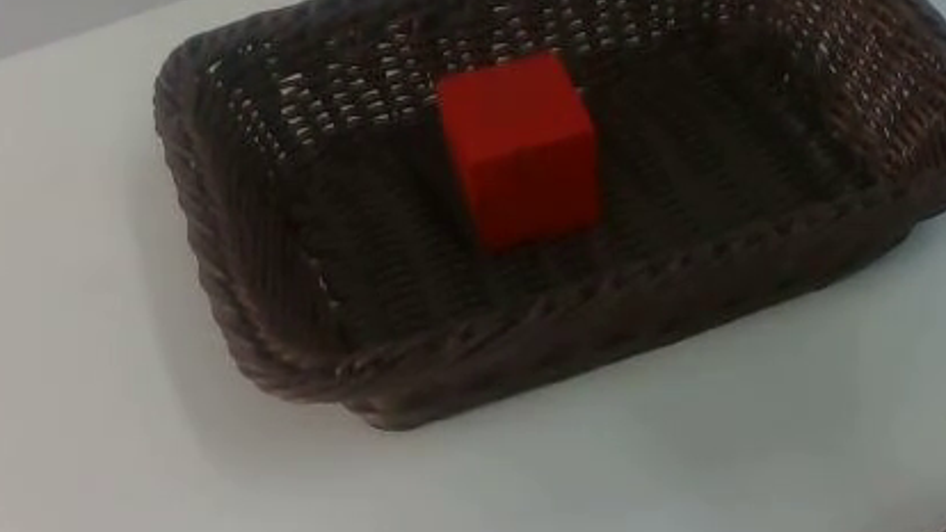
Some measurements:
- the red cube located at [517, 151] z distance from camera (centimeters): 50.7
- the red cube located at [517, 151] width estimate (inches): 2.1
